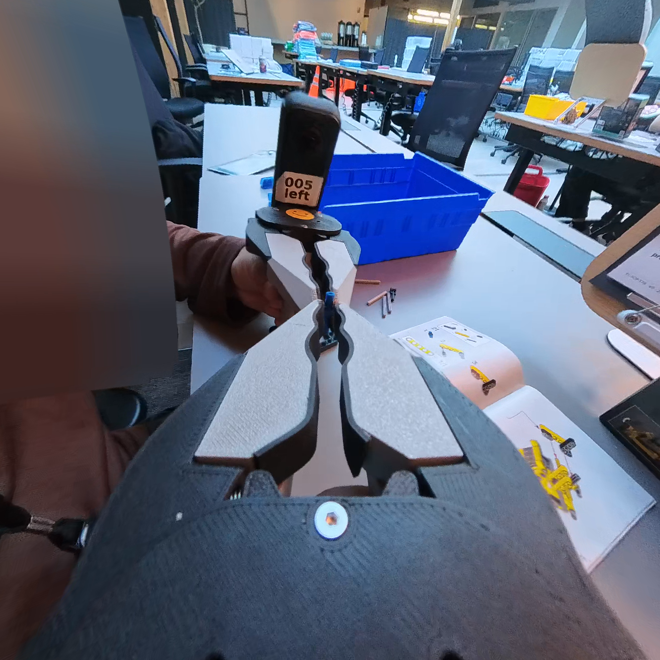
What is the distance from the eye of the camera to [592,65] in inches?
57.05

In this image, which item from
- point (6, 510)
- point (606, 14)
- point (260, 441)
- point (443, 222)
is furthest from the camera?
point (606, 14)

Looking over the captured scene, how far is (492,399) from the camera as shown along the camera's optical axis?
27.6 cm

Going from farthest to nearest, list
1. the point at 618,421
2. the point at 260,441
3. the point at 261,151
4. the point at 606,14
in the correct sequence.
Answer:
the point at 606,14, the point at 261,151, the point at 618,421, the point at 260,441

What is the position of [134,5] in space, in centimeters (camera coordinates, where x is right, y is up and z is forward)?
(-188.7, 313.8, 267.9)

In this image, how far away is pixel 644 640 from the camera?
16.8 centimetres

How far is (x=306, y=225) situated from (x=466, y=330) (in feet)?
0.741

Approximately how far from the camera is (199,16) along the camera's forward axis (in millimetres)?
4069

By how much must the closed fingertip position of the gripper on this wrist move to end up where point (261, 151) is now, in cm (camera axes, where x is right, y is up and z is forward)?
(-21.0, 53.7, 70.0)

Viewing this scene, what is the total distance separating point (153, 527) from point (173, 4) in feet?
19.211

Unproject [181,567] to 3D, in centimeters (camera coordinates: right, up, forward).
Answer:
(-2.4, -3.8, 4.4)

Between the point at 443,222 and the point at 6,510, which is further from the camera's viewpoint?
the point at 443,222

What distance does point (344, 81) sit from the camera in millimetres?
4842

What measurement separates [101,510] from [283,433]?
27.5 centimetres

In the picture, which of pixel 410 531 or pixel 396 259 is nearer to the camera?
pixel 410 531

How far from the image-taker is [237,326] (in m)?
0.331

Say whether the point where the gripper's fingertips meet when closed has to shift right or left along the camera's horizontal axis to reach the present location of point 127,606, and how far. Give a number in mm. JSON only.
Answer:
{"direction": "left", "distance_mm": 29}

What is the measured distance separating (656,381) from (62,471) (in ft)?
1.600

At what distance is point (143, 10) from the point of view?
2.715 metres

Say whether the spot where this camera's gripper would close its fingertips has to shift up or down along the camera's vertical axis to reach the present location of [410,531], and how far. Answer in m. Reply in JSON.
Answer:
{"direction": "down", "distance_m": 0.049}

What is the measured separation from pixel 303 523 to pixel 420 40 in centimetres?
675.1

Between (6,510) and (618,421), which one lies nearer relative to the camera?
(6,510)

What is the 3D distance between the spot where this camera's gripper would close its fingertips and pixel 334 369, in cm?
15.1

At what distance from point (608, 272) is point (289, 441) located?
402 millimetres

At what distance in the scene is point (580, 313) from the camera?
393 mm

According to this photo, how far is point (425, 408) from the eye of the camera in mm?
77

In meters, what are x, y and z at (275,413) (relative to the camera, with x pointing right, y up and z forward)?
(-0.015, -0.022, 0.075)
